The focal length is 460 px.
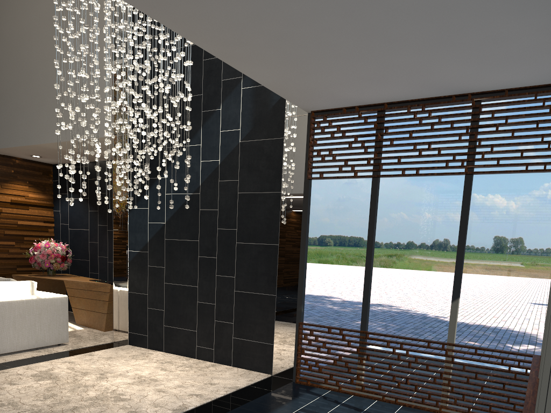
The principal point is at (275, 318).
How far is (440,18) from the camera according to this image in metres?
2.67

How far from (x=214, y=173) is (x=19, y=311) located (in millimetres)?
2876

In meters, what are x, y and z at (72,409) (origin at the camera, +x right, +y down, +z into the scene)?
(-1.72, 0.78, 3.93)

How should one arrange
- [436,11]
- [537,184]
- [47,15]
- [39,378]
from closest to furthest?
[436,11]
[537,184]
[39,378]
[47,15]

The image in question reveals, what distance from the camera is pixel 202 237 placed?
220 inches

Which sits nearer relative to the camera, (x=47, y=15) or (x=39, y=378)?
(x=39, y=378)

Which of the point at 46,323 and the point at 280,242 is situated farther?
the point at 46,323

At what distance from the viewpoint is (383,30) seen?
286 cm

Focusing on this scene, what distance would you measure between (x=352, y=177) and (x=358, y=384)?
2.03 metres

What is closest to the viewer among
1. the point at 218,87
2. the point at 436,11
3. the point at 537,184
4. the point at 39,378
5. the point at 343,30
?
the point at 436,11

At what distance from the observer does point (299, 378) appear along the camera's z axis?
4981mm

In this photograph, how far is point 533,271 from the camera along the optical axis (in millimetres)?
3861

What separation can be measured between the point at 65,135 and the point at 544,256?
6.31 m

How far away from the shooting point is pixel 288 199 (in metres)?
4.95

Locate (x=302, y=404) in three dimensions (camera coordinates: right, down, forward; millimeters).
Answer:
(251, 814, 4379)

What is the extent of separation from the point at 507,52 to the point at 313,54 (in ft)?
4.20

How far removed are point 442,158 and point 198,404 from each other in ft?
10.2

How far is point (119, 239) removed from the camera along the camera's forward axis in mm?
6315

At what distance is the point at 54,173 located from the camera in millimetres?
8857

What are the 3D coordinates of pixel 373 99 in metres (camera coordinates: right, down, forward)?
(0.87, -1.96, 4.15)

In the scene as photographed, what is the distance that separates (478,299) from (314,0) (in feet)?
8.92

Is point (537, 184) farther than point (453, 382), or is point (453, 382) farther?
point (453, 382)

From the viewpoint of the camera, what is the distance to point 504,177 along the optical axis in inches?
153
